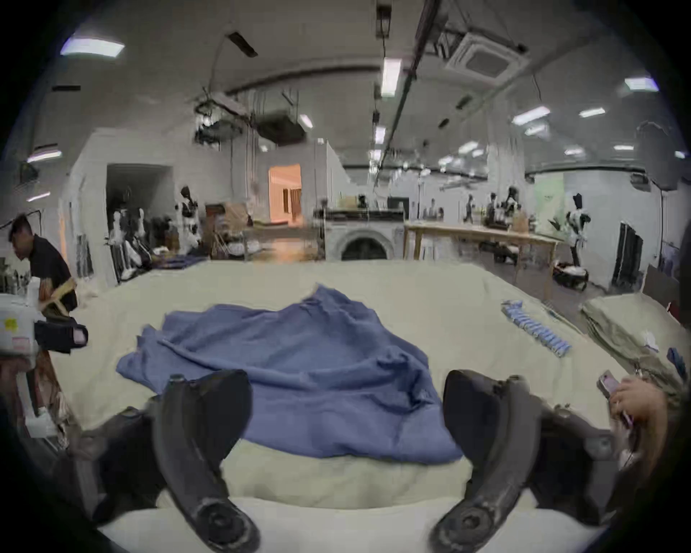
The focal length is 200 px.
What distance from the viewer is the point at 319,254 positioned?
1.886 meters

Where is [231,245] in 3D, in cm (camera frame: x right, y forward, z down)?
(-231.8, 374.3, -64.0)

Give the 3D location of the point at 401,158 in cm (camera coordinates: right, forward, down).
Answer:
(236.6, 752.1, -498.4)

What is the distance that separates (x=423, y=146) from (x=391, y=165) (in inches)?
68.90

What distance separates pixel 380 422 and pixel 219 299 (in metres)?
0.616

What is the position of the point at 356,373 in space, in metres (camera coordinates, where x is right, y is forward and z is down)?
(0.017, 0.280, 0.143)

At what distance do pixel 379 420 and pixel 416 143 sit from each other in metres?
9.667

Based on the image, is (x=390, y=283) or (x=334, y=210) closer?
(x=390, y=283)

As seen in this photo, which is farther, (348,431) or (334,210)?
(334,210)

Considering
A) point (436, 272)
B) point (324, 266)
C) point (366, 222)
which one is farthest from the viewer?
point (366, 222)

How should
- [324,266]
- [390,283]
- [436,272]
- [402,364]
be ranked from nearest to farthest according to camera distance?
1. [402,364]
2. [390,283]
3. [436,272]
4. [324,266]

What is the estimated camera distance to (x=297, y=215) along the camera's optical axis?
6500mm

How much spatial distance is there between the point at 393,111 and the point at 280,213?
6208 millimetres

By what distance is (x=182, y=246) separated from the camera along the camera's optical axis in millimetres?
3192

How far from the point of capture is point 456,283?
72.0 cm

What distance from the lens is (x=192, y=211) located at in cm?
307.2

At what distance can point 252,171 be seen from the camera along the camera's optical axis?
18.032ft

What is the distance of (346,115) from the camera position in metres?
6.967

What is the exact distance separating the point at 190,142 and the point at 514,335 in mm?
6624

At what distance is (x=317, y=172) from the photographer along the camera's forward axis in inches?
228.86

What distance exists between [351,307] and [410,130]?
9534mm

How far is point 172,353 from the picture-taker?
0.305m
